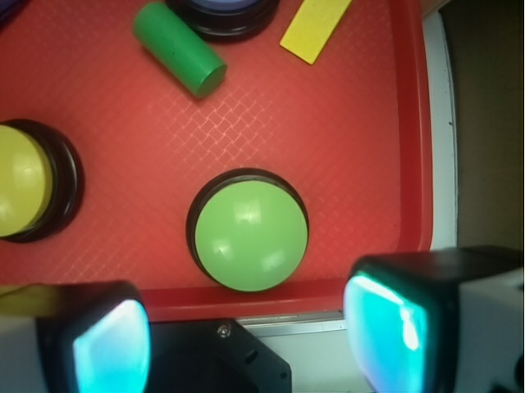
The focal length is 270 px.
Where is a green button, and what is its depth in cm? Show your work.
Position in the image: (250, 232)
Endpoints: (247, 168), (247, 291)
Size in the image = 291 - 168 = 123 px
True size ~ 8.1 cm
Depth = focal length * true size / size in the image = 270 * 8.1 / 123 = 17.8 cm
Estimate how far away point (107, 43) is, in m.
0.188
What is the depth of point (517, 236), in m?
0.175
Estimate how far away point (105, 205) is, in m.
0.193
